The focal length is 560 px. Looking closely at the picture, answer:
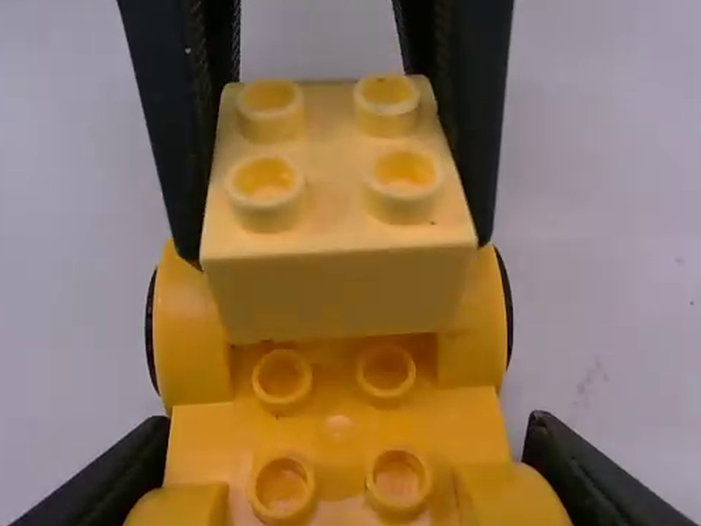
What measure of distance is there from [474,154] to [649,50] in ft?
0.498

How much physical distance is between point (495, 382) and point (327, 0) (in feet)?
0.568

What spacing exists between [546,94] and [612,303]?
0.256 ft

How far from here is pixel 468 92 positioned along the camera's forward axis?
7.2 cm

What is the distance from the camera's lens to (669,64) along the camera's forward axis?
0.181 m

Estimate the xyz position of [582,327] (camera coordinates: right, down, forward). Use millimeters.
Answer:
(50, 14, 120)

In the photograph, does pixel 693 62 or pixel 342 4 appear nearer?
pixel 693 62

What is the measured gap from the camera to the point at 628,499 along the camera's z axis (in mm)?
65

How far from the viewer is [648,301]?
12.4 centimetres

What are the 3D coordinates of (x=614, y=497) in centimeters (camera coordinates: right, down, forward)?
(3.1, 2.7, 6.6)

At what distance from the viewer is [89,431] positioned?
0.107 m

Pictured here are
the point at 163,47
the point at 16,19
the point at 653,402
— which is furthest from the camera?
the point at 16,19

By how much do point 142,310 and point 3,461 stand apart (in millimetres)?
38

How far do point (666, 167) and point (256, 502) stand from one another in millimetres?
137

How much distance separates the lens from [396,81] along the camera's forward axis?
8.0 cm

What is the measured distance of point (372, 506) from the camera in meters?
0.079

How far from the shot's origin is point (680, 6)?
0.203 metres

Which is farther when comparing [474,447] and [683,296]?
[683,296]

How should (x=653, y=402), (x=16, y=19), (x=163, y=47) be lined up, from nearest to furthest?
(x=163, y=47)
(x=653, y=402)
(x=16, y=19)

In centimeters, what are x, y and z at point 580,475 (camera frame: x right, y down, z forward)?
(3.0, 2.8, 7.3)

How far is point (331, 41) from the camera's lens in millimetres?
192

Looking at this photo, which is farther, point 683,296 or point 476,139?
point 683,296

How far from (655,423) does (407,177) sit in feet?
0.245
